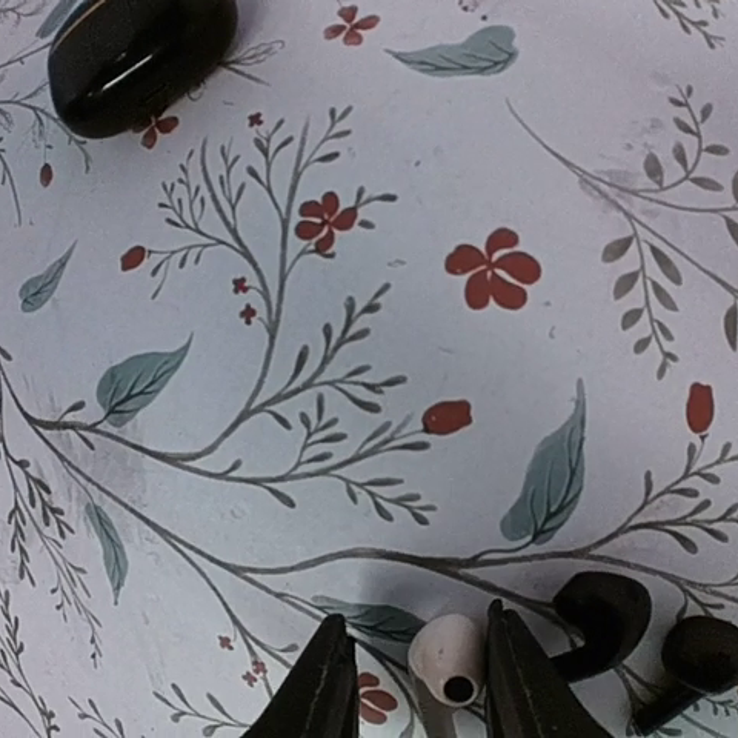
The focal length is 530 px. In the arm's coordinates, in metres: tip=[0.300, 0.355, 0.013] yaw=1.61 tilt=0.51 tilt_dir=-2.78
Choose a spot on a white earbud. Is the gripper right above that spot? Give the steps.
White earbud: at (446, 657)
Going straight down, the gripper lands at: (419, 634)
Error right in the picture ≈ 0.006 m
Error up in the picture ≈ -0.003 m
Picture right, in the arm's axes = (cos(yaw), sin(yaw)) = (cos(1.61), sin(1.61)) = (-0.039, 0.999)
Picture up, in the arm's axes = (-sin(yaw), cos(yaw)) = (-0.999, -0.039)
Move = error right × picture right + error up × picture up = 0.006 × (-0.039, 0.999) + (-0.003) × (-0.999, -0.039) = (0.003, 0.006) m
New position = tip + move = (0.300, 0.355) + (0.003, 0.006) = (0.303, 0.361) m
Distance to move = √(0.003² + 0.006²) = 0.007 m
Lined up (within 0.02 m)? 0.007 < 0.02, so yes
